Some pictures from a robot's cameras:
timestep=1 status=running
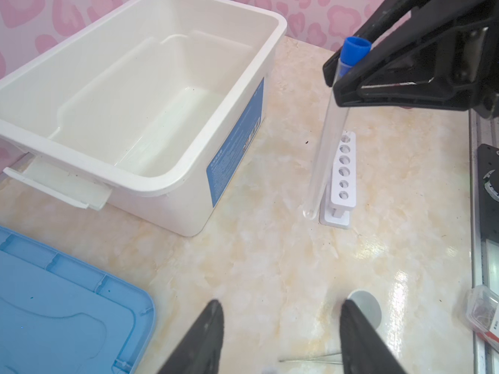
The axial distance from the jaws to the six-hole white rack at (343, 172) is 28.7 centimeters.
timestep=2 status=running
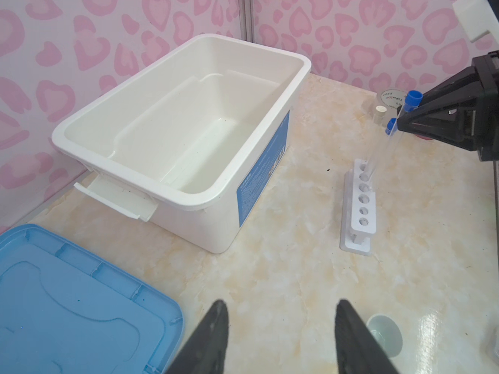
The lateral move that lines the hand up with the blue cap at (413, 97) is 15.1 centimeters right.
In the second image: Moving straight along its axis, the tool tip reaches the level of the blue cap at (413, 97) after 21.3 centimeters.
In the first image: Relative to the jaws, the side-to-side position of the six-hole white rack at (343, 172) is 10.5 centimeters right.
